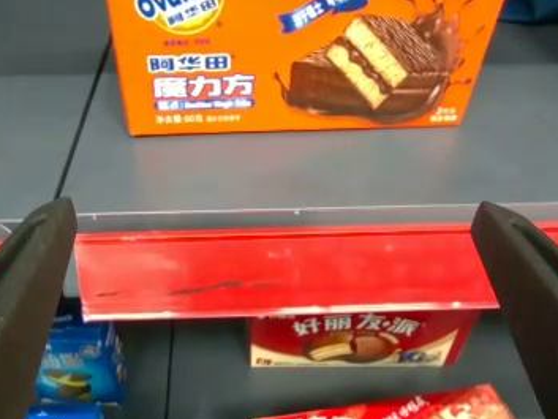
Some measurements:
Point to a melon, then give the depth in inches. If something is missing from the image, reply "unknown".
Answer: unknown
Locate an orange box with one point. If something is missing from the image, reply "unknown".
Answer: (307, 35)
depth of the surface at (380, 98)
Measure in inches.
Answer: 10.1 inches
